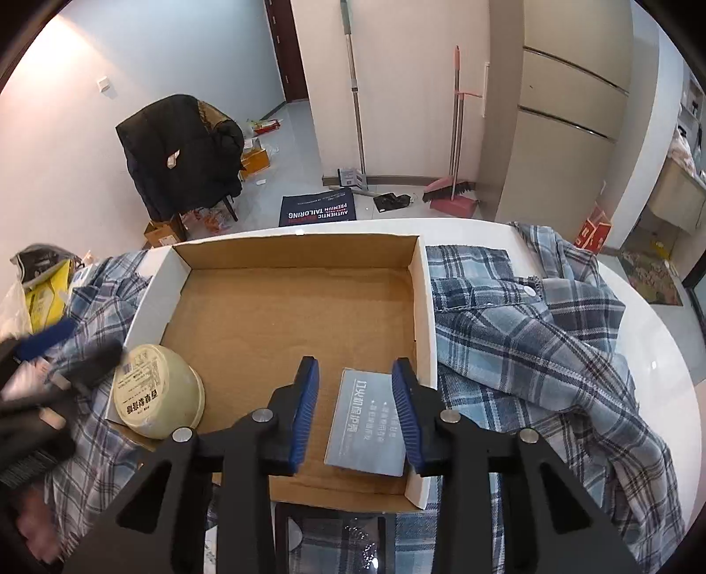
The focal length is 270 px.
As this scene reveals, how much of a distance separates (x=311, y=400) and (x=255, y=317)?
0.135 meters

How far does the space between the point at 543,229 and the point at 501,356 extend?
0.562ft

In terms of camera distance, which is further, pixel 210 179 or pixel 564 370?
pixel 210 179

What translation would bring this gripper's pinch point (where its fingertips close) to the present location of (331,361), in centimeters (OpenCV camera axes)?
(-1.6, 1.1, 6.2)

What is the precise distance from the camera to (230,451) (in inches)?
2.39

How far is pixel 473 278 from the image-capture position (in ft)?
0.700

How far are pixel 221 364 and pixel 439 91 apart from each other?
4.745 feet

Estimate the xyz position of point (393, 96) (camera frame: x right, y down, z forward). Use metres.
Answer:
(0.209, -0.997, 1.091)

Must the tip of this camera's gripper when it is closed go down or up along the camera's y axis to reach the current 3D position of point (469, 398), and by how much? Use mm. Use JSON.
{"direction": "down", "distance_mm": 37}

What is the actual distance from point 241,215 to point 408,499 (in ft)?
5.731

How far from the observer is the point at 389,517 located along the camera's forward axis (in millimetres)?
115

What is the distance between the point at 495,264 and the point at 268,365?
0.217 metres

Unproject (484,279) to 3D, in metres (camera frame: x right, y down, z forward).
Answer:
(0.112, -0.013, 0.209)

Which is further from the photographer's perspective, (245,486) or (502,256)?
(502,256)

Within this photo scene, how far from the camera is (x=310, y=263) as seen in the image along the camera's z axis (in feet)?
0.762

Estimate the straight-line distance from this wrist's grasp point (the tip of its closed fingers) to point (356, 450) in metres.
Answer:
0.055

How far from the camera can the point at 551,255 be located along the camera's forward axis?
213 mm

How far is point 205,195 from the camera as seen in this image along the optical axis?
1167 mm

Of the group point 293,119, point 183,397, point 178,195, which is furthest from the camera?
point 293,119

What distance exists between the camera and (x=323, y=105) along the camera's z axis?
3.919ft

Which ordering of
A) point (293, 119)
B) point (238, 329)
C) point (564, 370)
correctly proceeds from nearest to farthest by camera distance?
point (564, 370) → point (238, 329) → point (293, 119)

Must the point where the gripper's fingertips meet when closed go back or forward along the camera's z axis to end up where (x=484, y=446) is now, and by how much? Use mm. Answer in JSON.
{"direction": "back", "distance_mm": 68}

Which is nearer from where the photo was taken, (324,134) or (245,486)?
(245,486)

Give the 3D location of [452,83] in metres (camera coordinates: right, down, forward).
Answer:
(0.491, -1.035, 0.960)

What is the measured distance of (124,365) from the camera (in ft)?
0.492

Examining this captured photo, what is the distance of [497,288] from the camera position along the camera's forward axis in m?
0.198

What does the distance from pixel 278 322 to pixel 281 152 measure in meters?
2.321
